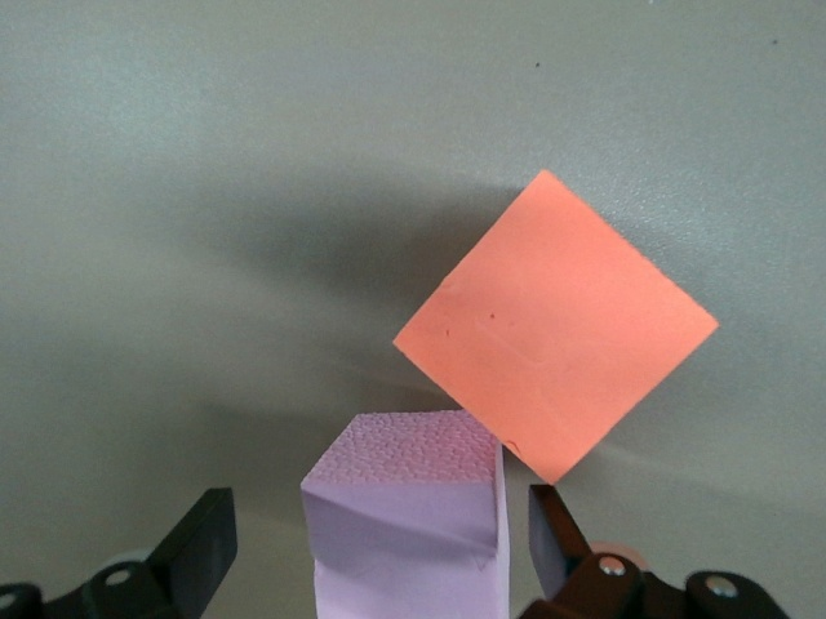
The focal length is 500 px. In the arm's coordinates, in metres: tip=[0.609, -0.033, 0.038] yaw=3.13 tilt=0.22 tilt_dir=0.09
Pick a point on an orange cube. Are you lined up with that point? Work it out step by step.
Orange cube: at (555, 325)
Where the gripper would land: (383, 493)
Offset right in the picture ~ 0.052 m
Offset up in the picture ~ 0.062 m
Picture right, in the arm's axes = (cos(yaw), sin(yaw)) = (cos(3.13), sin(3.13)) = (-1.000, 0.012)
Picture up, in the arm's axes = (-sin(yaw), cos(yaw)) = (-0.012, -1.000)
Move = offset right * picture right + offset up * picture up = 0.052 * (-1.000, 0.012) + 0.062 * (-0.012, -1.000) = (-0.053, -0.061) m
New position = tip + move = (0.609, -0.033) + (-0.053, -0.061) = (0.556, -0.094) m
Distance to move = sqrt((-0.053)**2 + (-0.061)**2) = 0.081 m
Lined up (within 0.02 m)? 0.081 >= 0.02, so no
